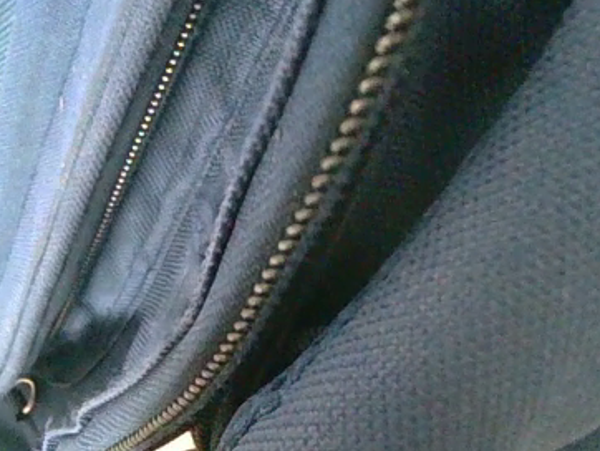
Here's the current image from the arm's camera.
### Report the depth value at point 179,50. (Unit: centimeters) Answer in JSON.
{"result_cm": 7.4}

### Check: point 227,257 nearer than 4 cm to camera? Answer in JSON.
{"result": false}

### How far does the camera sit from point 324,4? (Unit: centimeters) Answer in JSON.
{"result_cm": 6.1}

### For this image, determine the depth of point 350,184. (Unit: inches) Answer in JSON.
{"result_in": 2.6}

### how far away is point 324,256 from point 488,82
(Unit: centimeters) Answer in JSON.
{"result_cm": 2.4}

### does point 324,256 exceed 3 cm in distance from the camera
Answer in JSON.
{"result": true}

